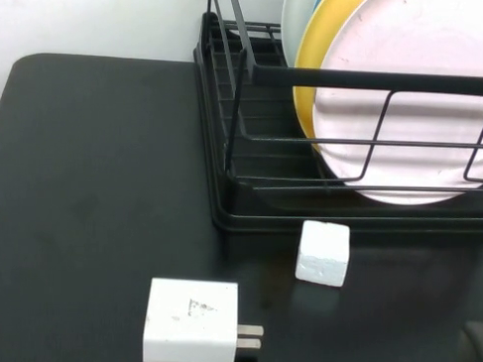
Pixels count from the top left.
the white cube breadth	3.4cm.
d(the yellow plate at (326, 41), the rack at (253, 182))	12.5cm.
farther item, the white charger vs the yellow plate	The yellow plate.
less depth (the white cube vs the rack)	The white cube.
